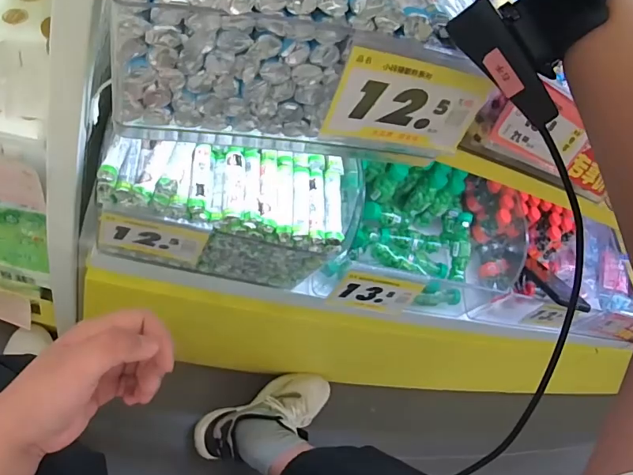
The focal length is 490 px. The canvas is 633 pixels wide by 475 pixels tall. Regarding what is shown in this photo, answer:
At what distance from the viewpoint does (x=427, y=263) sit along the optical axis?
63.5cm

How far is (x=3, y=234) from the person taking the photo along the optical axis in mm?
527

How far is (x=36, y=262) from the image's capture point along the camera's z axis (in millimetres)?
554

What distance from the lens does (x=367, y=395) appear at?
958mm

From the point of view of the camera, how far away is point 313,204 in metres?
0.472

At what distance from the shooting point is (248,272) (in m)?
0.517

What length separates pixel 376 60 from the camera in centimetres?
24.1

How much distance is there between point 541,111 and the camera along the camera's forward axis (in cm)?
22.6

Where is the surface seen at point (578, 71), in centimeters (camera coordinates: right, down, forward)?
(13.1, -7.3, 19.8)

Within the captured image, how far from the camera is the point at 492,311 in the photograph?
2.295 feet

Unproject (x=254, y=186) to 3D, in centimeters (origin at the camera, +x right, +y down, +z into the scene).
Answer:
(-5.8, -4.8, 45.3)
